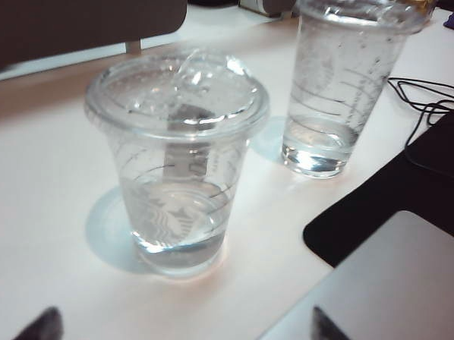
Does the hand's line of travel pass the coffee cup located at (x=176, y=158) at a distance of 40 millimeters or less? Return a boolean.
true
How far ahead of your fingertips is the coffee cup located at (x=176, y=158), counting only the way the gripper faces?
88 millimeters
